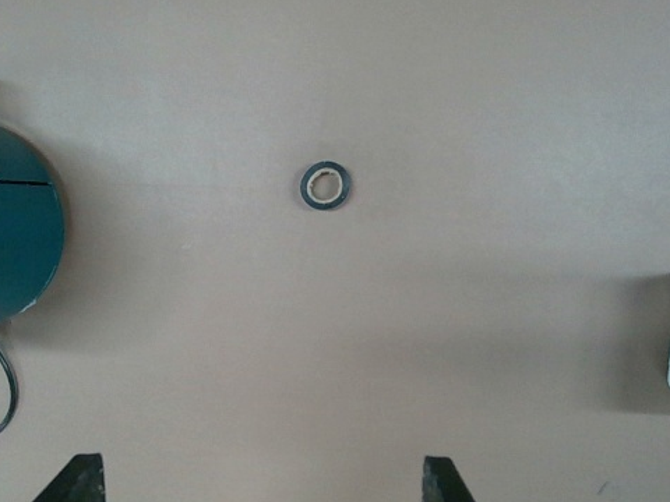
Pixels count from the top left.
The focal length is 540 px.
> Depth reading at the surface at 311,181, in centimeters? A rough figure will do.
In this image, the depth of the surface at 311,181 is roughly 60 centimeters.
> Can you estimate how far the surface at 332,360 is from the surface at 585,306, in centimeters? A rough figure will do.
From the surface at 585,306 to the surface at 332,360 it is 29 centimeters.
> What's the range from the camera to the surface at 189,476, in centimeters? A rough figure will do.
Measured from the camera, the surface at 189,476 is 64 centimeters away.
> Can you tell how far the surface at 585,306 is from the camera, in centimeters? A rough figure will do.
The estimated depth of the surface at 585,306 from the camera is 63 centimeters.
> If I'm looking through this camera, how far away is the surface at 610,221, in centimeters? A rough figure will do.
From where the picture was taken, the surface at 610,221 is about 62 centimeters away.
